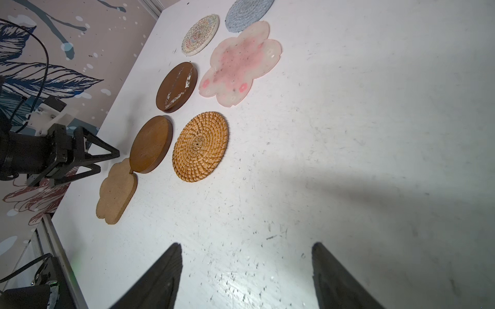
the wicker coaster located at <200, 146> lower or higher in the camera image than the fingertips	Higher.
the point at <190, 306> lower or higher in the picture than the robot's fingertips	Lower.
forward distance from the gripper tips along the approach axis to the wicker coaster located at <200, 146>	17.5 cm.
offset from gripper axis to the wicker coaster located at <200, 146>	Left by 6.7 cm and down by 2.3 cm.
